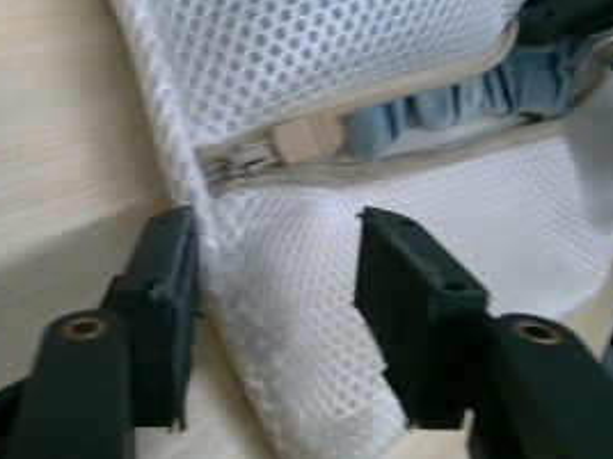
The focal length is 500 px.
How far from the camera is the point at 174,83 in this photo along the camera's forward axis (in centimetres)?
11.5

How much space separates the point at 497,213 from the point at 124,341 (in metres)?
0.182

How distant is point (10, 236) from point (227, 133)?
2.06 inches

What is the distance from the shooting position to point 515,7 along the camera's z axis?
19.3cm

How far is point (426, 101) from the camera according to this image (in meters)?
0.188

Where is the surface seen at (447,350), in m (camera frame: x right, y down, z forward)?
(0.020, 0.018, 0.077)

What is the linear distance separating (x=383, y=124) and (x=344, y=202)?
33mm

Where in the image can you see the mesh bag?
(346,21)

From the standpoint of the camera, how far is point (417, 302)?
0.262ft

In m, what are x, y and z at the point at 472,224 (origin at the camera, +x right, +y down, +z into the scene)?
(0.063, -0.002, 0.202)

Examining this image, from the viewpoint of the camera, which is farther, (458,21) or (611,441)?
(458,21)

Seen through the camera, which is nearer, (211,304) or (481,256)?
(211,304)

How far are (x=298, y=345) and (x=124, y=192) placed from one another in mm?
55

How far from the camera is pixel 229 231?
0.117 metres

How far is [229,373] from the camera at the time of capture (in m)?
0.108

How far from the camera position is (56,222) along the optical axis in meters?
0.104

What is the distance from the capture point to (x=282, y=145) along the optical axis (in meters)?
0.120
